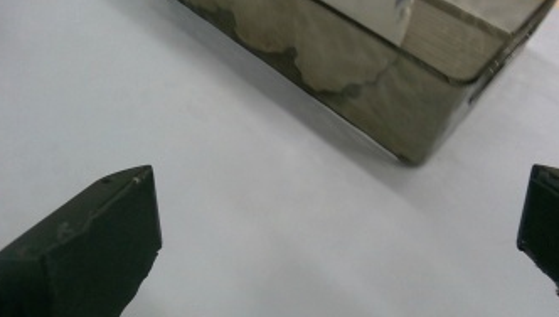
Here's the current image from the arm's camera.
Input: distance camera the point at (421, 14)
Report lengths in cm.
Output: 27.9 cm.
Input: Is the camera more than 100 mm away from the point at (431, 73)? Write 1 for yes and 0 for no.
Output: 1
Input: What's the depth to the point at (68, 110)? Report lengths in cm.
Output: 25.3 cm.
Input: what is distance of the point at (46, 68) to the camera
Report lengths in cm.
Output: 27.4 cm.
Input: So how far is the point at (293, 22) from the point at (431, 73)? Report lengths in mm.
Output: 87 mm.
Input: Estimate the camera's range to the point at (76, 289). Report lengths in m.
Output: 0.063 m.
